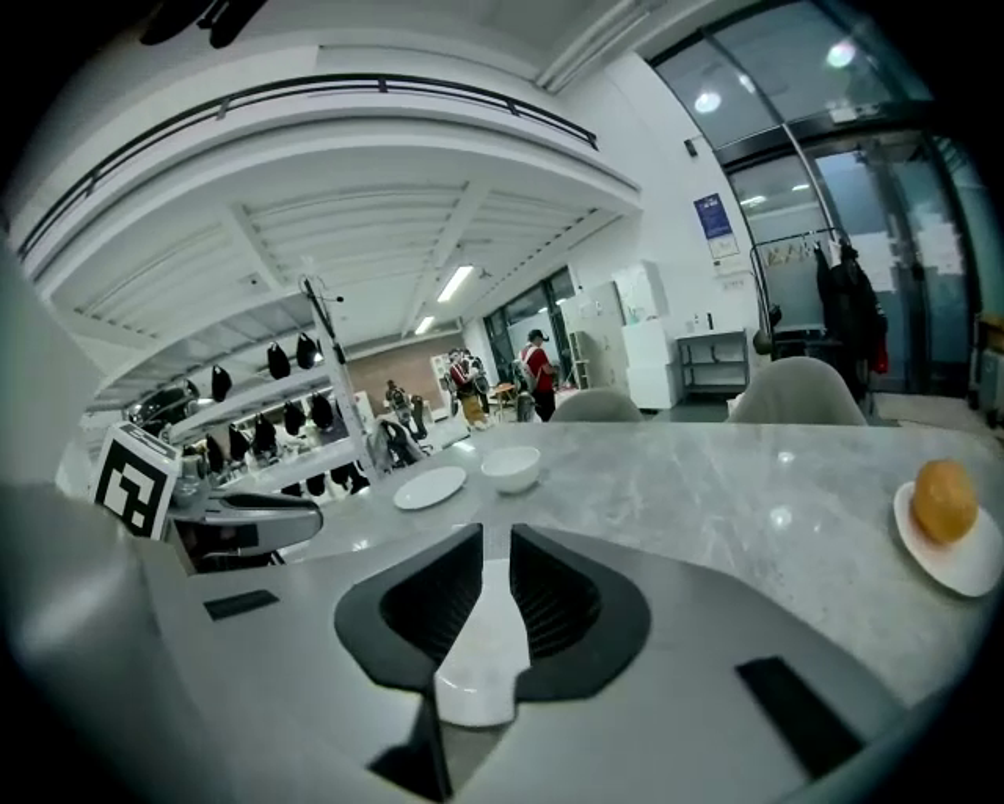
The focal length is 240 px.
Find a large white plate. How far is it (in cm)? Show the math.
Position in the image: (427, 490)
Opposite edges: (394, 503), (464, 472)
Span in pixels = √((464 − 394)² + (503 − 472)²) = 77 px
Actual span ≈ 15.6 cm
Distance from the camera = focal length × actual span / span in pixels = 240 × 15.6 / 77 = 48.6 cm
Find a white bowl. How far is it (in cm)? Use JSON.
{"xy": [513, 473], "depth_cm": 34.1}
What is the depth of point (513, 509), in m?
0.334
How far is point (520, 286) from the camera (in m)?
4.260
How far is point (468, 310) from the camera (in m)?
4.847
